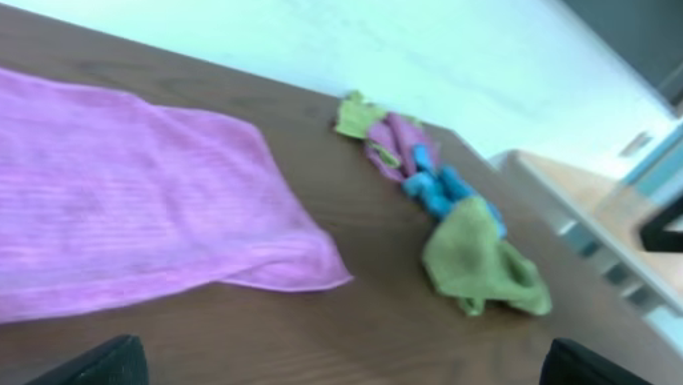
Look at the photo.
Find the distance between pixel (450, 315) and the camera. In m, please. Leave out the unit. 0.479
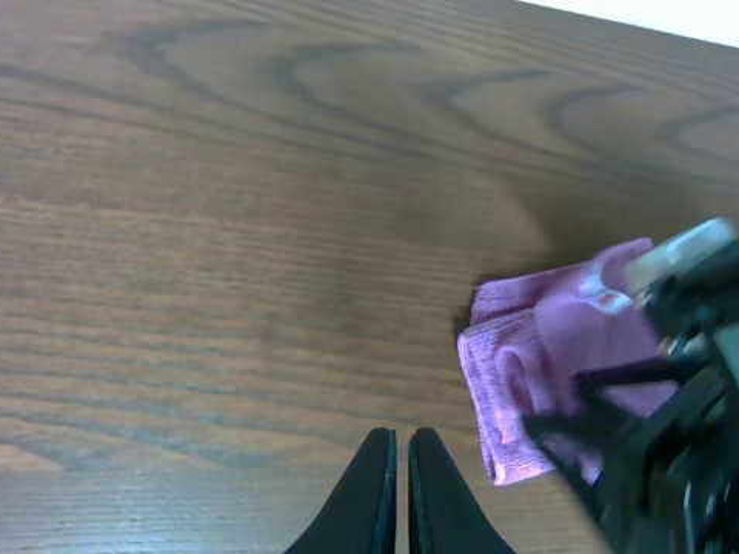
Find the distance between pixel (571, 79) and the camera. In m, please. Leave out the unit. 0.389
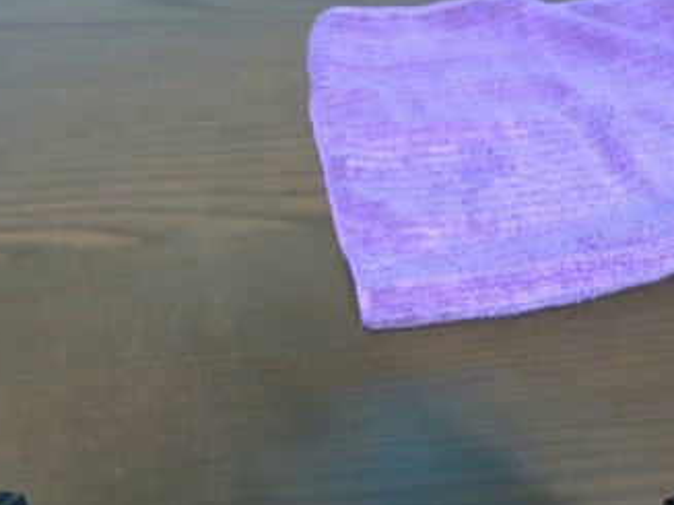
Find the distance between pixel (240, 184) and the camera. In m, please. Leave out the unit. 0.338
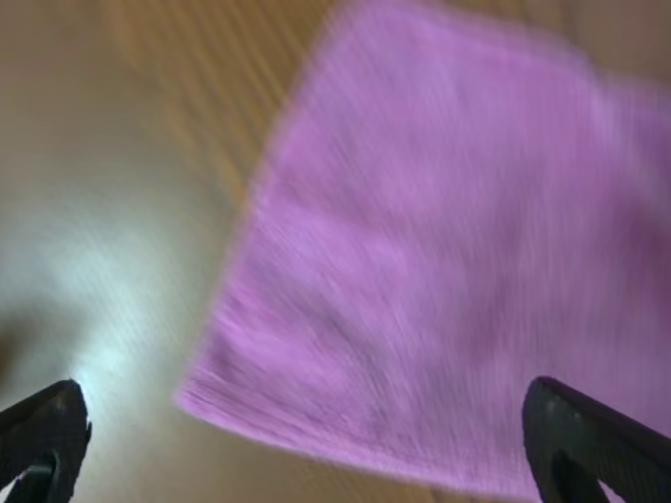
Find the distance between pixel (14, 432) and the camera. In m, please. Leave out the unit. 0.069
